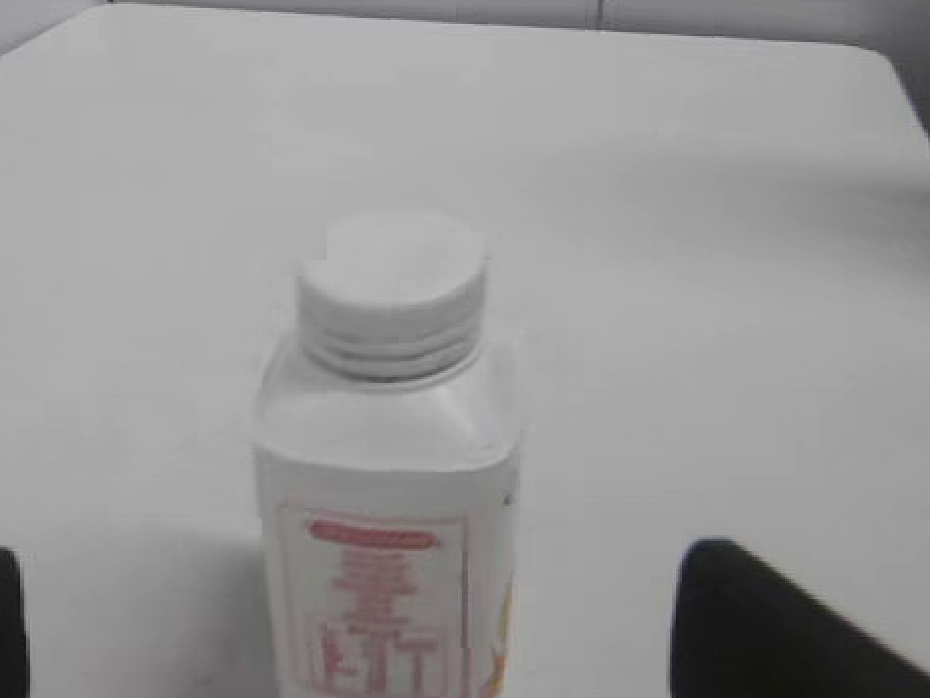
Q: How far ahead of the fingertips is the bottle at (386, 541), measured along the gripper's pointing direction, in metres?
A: 0.049 m along the approach axis.
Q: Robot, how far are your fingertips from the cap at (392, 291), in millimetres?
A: The gap is 61 mm.
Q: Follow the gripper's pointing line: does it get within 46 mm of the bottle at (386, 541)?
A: yep
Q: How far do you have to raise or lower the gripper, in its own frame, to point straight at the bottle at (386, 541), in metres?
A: Move the gripper 0.021 m down.
